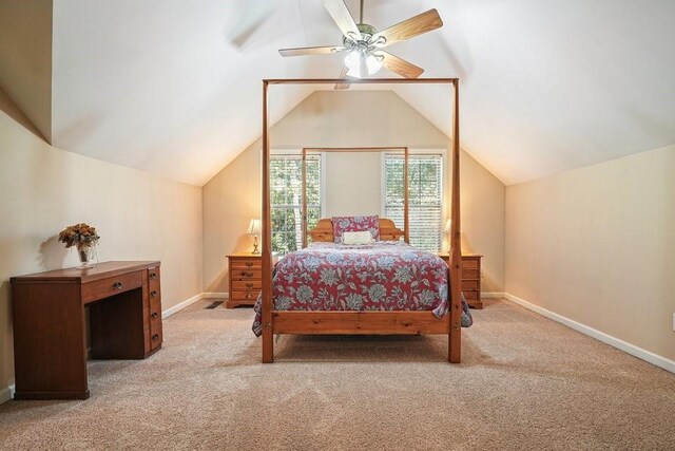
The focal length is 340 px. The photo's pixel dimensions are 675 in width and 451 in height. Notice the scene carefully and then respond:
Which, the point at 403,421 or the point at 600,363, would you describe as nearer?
the point at 403,421

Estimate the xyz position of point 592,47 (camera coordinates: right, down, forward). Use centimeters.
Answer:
(170, -119, 227)

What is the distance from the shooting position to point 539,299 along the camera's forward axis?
4.11 metres

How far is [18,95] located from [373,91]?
13.3 ft

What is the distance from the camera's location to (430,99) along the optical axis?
445cm

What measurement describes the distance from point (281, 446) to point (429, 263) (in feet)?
5.45

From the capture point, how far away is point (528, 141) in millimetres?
3670

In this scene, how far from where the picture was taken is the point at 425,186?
507cm

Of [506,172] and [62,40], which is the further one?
[506,172]

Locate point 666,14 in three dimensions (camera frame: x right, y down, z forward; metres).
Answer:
(1.78, -1.14, 1.84)

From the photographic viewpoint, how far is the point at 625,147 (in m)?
2.78

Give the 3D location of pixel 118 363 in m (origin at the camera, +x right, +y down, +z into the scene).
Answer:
(-1.70, 1.07, 2.64)

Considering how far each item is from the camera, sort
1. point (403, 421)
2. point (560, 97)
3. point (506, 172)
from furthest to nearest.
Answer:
1. point (506, 172)
2. point (560, 97)
3. point (403, 421)

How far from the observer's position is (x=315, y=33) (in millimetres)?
3574

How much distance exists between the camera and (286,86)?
14.0 feet

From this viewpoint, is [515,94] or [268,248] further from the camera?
[515,94]

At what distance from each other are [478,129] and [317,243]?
2467mm

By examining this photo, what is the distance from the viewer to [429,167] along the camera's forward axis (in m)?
5.07

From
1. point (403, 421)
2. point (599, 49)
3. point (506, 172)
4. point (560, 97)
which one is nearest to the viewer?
point (403, 421)

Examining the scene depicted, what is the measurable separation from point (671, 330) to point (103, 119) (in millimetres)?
4470

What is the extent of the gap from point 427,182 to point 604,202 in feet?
7.57

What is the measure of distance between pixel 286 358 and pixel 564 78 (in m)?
3.10

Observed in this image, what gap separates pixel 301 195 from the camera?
5.08 meters
